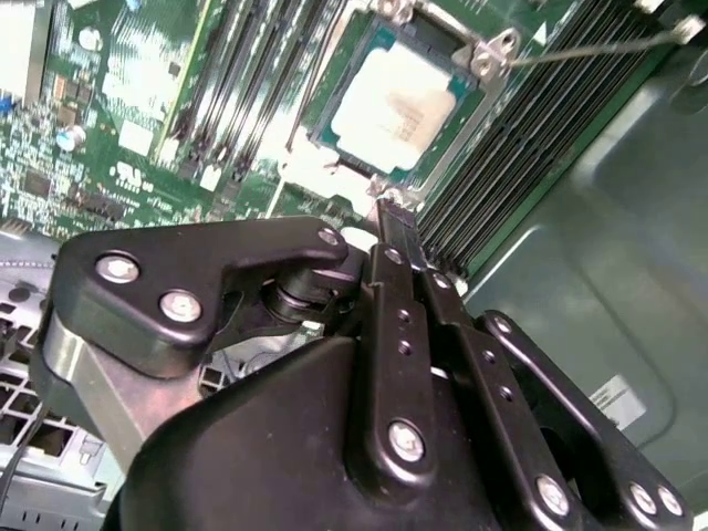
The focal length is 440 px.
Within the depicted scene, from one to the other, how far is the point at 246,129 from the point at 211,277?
0.428 feet

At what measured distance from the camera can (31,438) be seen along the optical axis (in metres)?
0.214

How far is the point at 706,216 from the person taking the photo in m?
0.147

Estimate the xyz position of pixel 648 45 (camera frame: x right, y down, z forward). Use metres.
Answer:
(0.119, -0.088, 0.175)

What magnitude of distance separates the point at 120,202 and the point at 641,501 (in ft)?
0.753

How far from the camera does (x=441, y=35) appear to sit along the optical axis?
176mm

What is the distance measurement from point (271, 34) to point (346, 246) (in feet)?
0.347

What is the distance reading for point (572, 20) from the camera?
0.174m

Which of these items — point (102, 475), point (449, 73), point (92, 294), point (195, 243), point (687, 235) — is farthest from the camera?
point (102, 475)

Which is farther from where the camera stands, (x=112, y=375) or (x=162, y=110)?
(x=162, y=110)

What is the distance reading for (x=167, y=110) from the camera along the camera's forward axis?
0.628 ft

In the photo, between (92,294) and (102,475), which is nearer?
(92,294)

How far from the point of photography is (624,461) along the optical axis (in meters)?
0.090

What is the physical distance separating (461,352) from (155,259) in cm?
6.5

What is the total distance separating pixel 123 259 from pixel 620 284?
16.7 centimetres

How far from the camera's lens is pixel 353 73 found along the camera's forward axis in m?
0.179

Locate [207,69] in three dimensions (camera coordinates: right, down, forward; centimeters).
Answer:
(-6.0, -8.0, 17.9)

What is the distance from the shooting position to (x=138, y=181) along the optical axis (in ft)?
0.690

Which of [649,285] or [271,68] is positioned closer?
[649,285]

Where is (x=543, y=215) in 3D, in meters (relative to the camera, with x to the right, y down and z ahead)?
(0.095, -0.024, 0.218)

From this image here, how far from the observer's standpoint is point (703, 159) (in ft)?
0.516

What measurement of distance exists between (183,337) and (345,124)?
0.143m

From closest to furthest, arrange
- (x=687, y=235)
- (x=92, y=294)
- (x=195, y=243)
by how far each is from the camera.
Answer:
(x=92, y=294) < (x=195, y=243) < (x=687, y=235)
